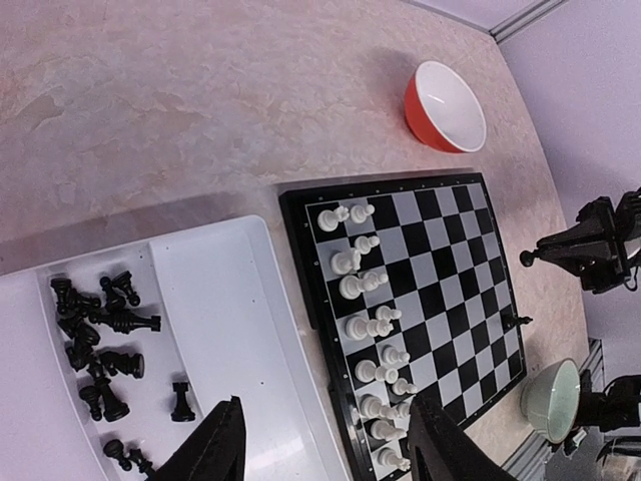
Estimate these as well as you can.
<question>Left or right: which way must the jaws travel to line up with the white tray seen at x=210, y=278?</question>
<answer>left</answer>
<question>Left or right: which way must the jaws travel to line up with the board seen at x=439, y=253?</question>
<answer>right</answer>
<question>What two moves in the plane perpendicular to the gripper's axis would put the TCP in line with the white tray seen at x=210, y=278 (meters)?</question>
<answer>left 0.082, down 0.048</answer>
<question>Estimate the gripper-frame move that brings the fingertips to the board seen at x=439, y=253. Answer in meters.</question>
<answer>right 0.121, down 0.078, forward 0.248</answer>
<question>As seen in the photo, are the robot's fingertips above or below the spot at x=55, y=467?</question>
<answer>above</answer>
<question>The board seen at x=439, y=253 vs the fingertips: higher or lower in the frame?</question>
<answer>higher</answer>
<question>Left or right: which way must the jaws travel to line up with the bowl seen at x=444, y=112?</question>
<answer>right</answer>
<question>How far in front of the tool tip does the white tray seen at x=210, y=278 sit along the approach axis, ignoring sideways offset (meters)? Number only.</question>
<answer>0.152</answer>
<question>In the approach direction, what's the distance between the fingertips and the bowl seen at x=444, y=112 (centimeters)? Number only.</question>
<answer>37.2</answer>
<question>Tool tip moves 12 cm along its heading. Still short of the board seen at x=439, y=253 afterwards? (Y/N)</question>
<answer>Y</answer>
